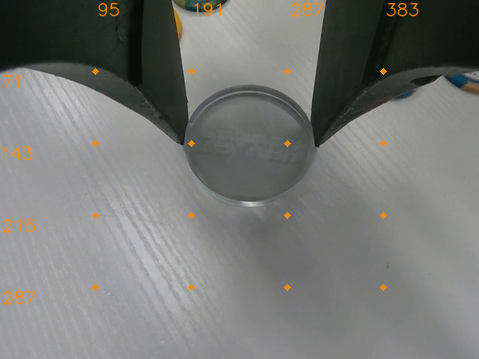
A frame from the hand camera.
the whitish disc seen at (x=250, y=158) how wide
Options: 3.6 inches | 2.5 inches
2.5 inches
